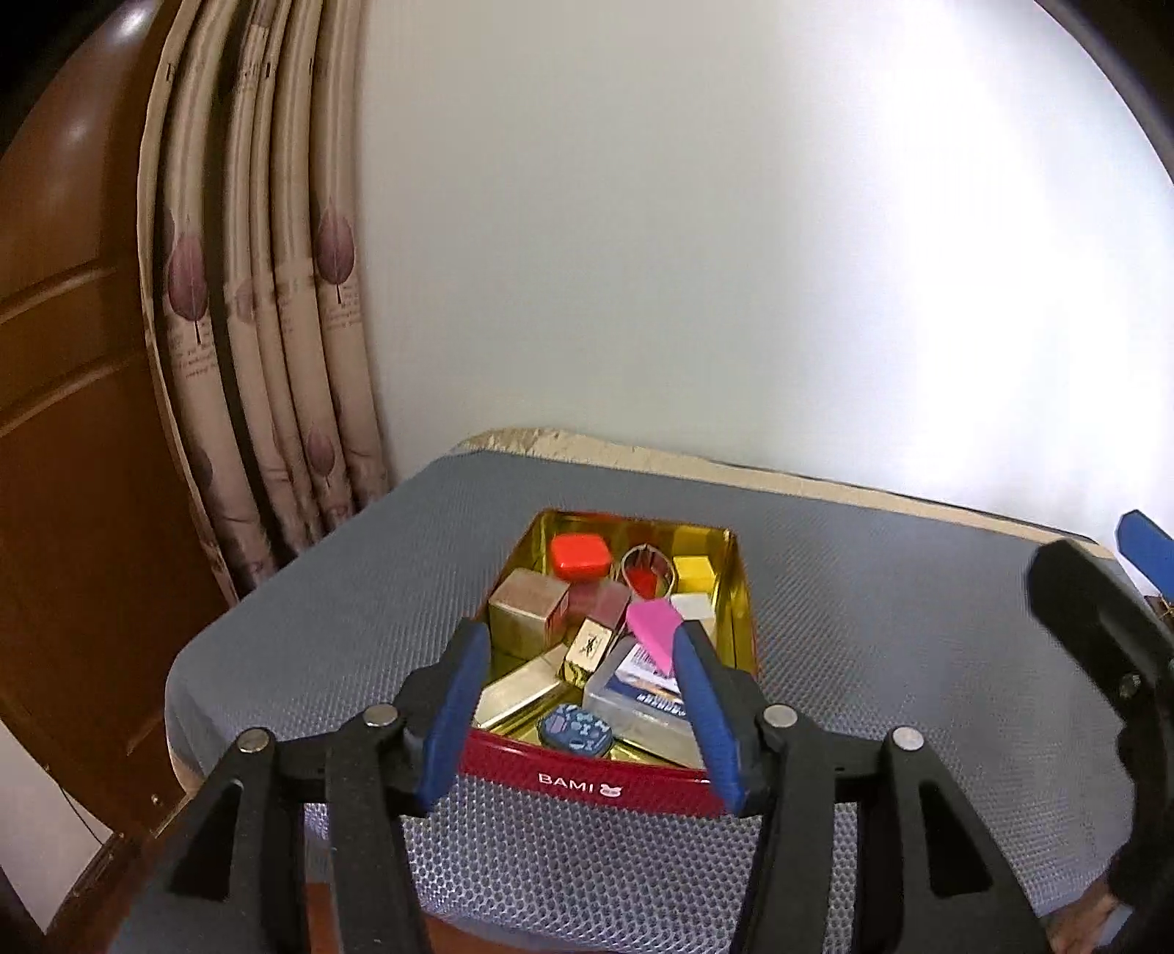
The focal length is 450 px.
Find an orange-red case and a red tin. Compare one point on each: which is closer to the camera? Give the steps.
Orange-red case: at (581, 552), depth ≈ 36.6 cm
Red tin: at (587, 782), depth ≈ 20.4 cm
Compare the depths: 20.4 < 36.6
Closer to the camera: red tin
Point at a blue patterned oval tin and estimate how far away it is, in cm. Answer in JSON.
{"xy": [576, 729], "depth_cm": 24.0}
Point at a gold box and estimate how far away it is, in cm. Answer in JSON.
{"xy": [524, 610], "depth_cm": 29.6}
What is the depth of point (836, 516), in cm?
49.3
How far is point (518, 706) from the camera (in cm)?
25.9
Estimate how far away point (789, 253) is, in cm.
48.4
